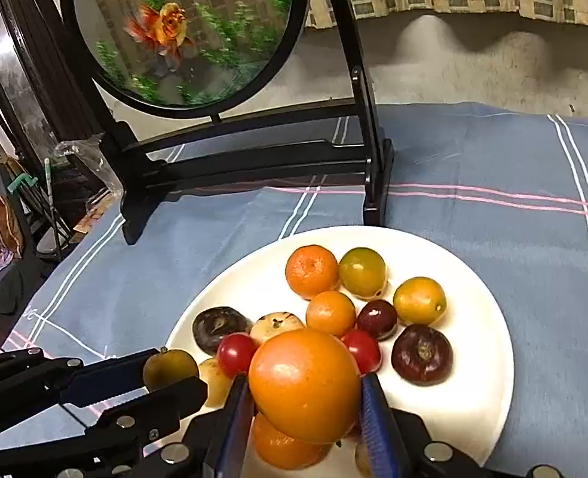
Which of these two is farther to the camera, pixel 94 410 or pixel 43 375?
pixel 94 410

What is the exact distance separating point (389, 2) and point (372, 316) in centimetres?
79.8

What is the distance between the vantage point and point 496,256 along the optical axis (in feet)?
0.897

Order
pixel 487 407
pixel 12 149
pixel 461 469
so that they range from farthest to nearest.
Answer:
pixel 12 149 > pixel 487 407 > pixel 461 469

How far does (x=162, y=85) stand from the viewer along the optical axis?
38.6 centimetres

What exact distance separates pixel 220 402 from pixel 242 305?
99mm

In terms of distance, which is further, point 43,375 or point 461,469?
point 43,375

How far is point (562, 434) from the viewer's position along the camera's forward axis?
159 millimetres

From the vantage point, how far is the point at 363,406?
10.3 cm

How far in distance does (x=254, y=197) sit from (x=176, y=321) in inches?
7.27

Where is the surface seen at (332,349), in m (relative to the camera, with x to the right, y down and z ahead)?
(0.012, 0.033, 0.107)

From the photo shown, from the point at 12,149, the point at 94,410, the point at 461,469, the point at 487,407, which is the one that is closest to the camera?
the point at 461,469

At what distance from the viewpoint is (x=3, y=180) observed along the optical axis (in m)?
1.455

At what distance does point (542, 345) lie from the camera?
20.6 centimetres

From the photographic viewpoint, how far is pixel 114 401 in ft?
0.873

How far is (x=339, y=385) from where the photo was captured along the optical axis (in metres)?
0.101

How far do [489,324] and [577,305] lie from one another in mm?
84

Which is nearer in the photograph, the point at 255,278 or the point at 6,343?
the point at 255,278

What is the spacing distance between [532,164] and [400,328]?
0.247 metres

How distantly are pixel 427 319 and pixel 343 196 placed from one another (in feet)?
0.678

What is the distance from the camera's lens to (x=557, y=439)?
15.8 cm

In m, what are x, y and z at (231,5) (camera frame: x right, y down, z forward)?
(-0.061, -0.229, 0.301)

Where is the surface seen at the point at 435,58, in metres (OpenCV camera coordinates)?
(0.362, -0.489, 0.836)
